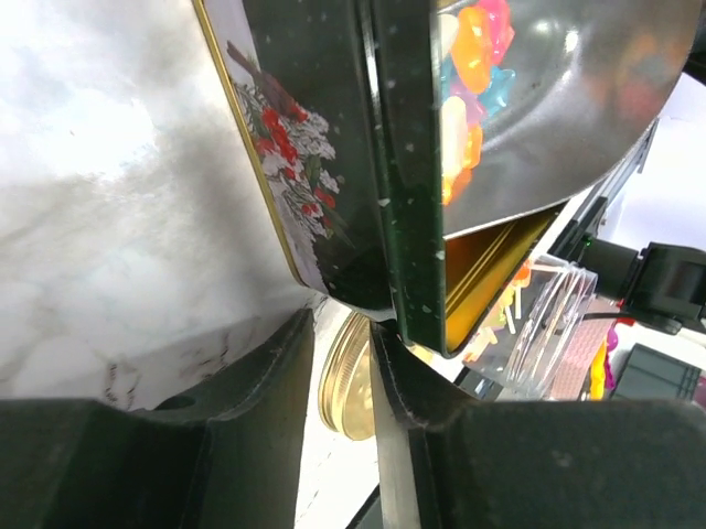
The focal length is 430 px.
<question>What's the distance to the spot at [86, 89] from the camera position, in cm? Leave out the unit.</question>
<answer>7.6</answer>
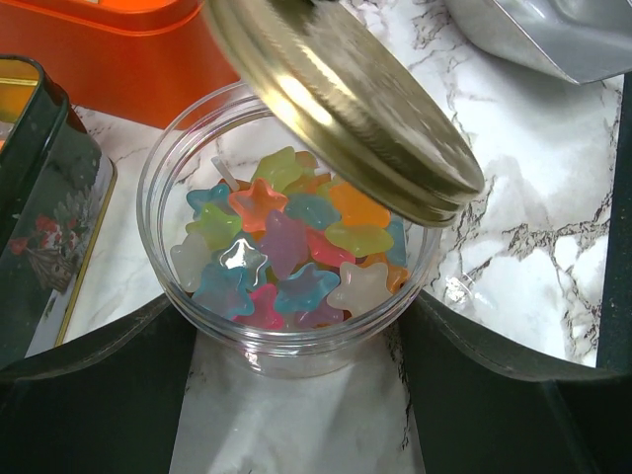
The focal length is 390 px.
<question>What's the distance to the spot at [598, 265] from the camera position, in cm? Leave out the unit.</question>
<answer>16.6</answer>
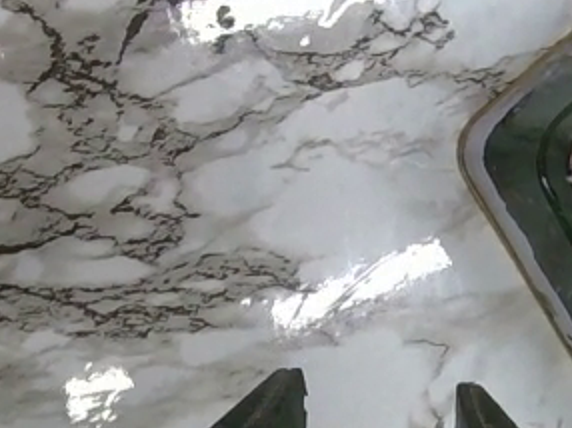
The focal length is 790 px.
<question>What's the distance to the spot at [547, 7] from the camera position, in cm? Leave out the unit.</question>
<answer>26.1</answer>
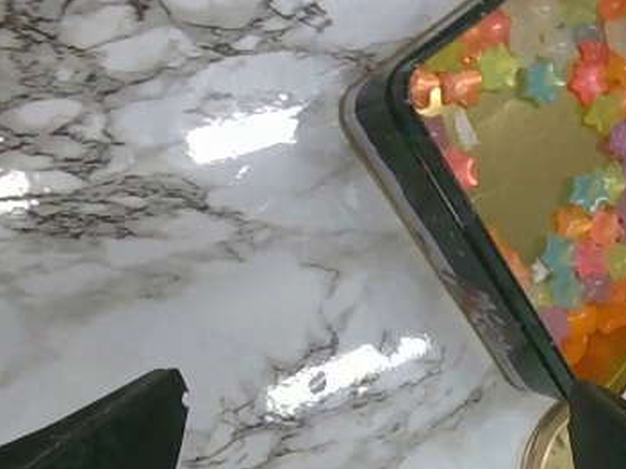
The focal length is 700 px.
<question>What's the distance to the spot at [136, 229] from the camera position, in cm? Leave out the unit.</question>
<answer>26.8</answer>
